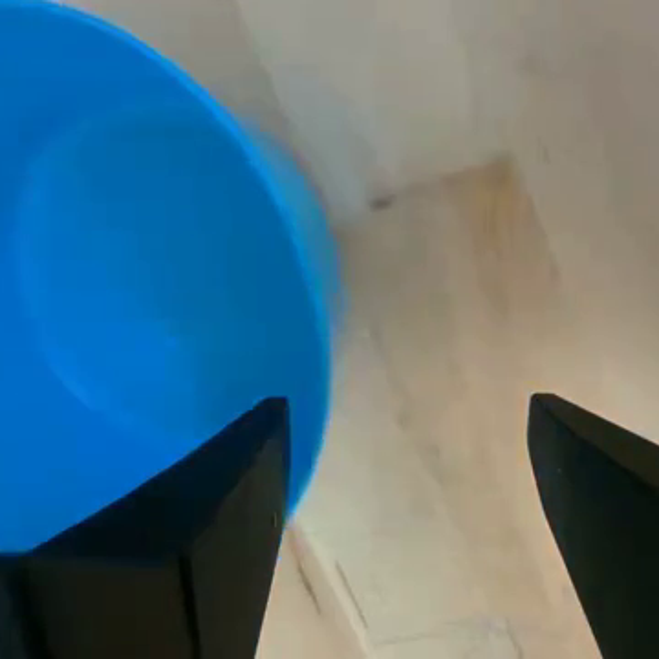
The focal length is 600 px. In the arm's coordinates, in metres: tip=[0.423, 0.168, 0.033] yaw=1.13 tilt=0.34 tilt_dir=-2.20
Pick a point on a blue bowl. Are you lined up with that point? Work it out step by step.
Blue bowl: pixel (59, 275)
Where the gripper would land: (461, 366)
Offset right in the picture ≈ -0.108 m
Offset up in the picture ≈ 0.016 m
Picture right, in the arm's axes = (cos(yaw), sin(yaw)) = (cos(1.13), sin(1.13)) = (0.427, 0.904)
Picture up, in the arm's axes = (-sin(yaw), cos(yaw)) = (-0.904, 0.427)
Move = offset right × picture right + offset up × picture up = -0.108 × (0.427, 0.904) + 0.016 × (-0.904, 0.427) = (-0.061, -0.091) m
Goal = tip + move = (0.423, 0.168) + (-0.061, -0.091) = (0.362, 0.077) m
Distance to move = √((-0.061)² + (-0.091)²) = 0.110 m
Lined up (within 0.02 m)? 0.110 ≥ 0.02, so no
